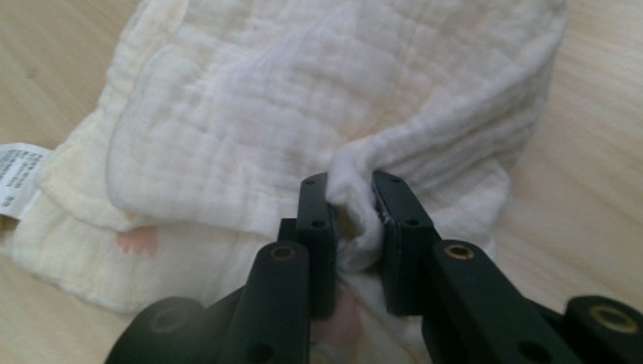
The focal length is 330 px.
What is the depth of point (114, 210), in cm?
9.8
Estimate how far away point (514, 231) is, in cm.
10.8
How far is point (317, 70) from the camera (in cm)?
11.5
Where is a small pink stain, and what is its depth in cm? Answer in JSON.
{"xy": [140, 238], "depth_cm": 9.5}
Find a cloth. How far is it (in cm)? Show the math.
Position in the image: (266, 93)
Edge pixels: (102, 94), (506, 198)
Size in the image = sqrt((506 - 102)^2 + (198 - 94)^2) = 417 px
Actual size: about 15.0 cm
Distance = focal length * actual size / size in the image = 330 * 15.0 / 417 = 11.9 cm
